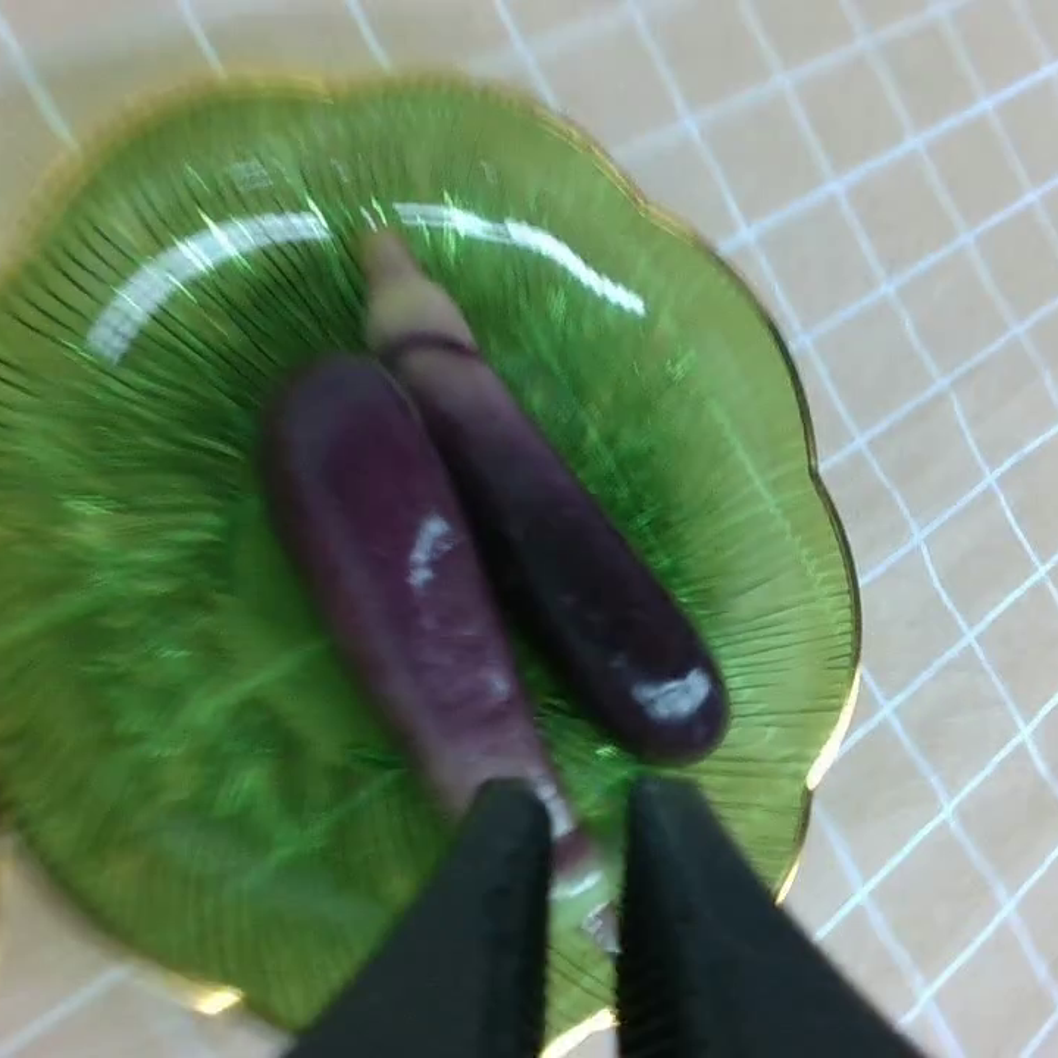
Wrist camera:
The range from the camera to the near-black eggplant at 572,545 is 33 cm.
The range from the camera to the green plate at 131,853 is 30 cm.
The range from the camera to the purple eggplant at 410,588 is 31 cm.
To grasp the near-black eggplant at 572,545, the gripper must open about 3 cm.
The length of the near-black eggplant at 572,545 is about 15 cm.
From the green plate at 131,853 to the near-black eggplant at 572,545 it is 12 cm.
